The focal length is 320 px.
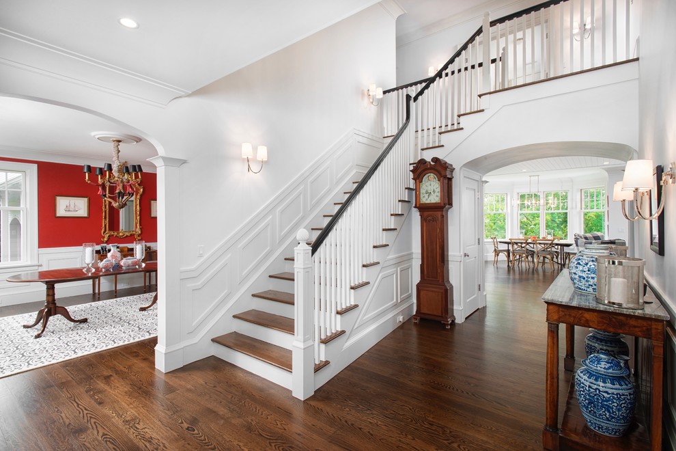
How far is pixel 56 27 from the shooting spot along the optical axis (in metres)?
1.96

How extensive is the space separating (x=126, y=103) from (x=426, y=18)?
732cm

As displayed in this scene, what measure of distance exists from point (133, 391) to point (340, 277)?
2063mm

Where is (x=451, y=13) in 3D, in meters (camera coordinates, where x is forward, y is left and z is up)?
(7.33, -2.64, 4.92)

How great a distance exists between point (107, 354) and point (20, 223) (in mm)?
4379

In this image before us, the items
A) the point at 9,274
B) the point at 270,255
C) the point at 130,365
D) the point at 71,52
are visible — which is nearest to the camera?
the point at 71,52

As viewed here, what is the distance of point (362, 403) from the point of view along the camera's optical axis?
2.50 meters

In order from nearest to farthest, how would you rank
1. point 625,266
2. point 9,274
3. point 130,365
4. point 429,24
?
point 625,266
point 130,365
point 9,274
point 429,24

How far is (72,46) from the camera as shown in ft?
7.12

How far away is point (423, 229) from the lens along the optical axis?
14.6 ft

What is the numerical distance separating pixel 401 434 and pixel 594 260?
67.7 inches

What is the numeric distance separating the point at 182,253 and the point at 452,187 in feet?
11.7

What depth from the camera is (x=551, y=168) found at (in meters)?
8.74

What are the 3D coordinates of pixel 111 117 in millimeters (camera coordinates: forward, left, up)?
(2676, 1918, 911)

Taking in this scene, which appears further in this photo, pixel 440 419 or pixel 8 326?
pixel 8 326

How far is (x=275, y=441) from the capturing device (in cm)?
207

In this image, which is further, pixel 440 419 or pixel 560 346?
pixel 560 346

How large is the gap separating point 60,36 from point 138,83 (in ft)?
2.01

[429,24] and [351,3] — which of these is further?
[429,24]

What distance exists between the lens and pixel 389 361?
324 cm

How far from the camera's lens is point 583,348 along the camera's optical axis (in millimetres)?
3572

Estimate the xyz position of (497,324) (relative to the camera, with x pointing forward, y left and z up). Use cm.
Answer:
(435, -220, -137)

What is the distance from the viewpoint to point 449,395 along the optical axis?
8.51 feet
